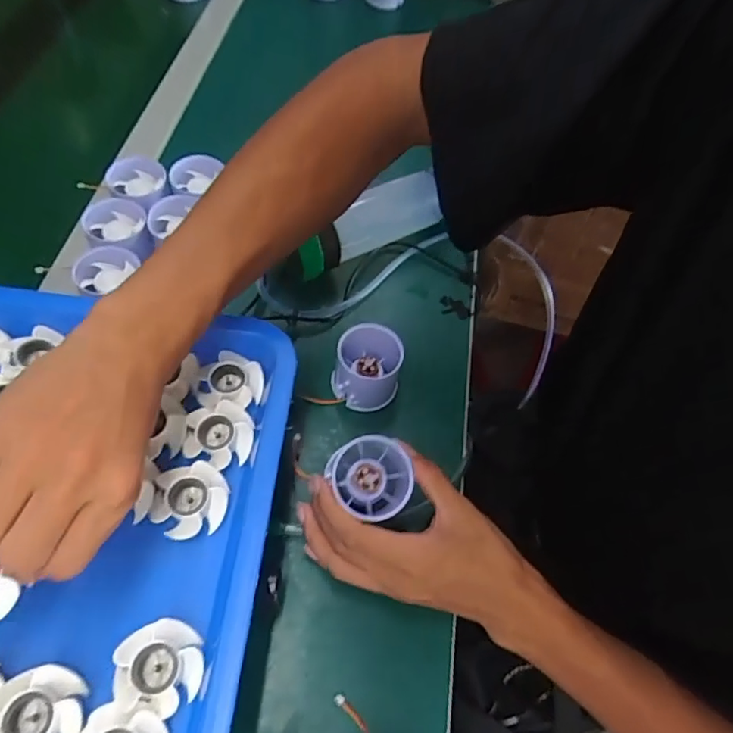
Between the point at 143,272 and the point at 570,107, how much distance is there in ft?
0.781

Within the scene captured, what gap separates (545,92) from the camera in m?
0.276

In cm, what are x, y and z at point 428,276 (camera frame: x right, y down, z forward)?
(6.1, -8.9, 53.1)

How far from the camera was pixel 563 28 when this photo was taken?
10.73 inches

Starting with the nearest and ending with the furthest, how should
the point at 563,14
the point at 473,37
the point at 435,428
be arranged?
1. the point at 563,14
2. the point at 473,37
3. the point at 435,428

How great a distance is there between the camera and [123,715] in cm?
25.8

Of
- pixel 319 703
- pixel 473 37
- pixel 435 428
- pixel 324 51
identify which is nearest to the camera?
pixel 473 37

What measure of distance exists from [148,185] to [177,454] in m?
0.284

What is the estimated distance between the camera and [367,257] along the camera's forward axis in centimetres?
52.4

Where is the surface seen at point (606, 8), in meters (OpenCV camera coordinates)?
(0.116, -0.173, 0.259)

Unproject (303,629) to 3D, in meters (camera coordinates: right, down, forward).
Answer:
(-0.043, 0.177, 0.361)

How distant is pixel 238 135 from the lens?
103.5cm

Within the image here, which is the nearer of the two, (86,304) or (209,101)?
(86,304)

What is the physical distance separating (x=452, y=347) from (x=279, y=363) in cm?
19.6

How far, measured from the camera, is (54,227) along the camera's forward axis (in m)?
1.266

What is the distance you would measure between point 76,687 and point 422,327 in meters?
0.365

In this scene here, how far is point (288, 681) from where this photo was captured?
342 millimetres

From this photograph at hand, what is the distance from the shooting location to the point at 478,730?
1.533ft

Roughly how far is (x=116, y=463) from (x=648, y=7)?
0.318 meters

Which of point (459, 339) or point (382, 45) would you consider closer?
point (382, 45)

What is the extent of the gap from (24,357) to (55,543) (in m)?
0.176

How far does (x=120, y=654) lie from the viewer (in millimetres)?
274

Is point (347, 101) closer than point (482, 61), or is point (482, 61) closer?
point (482, 61)
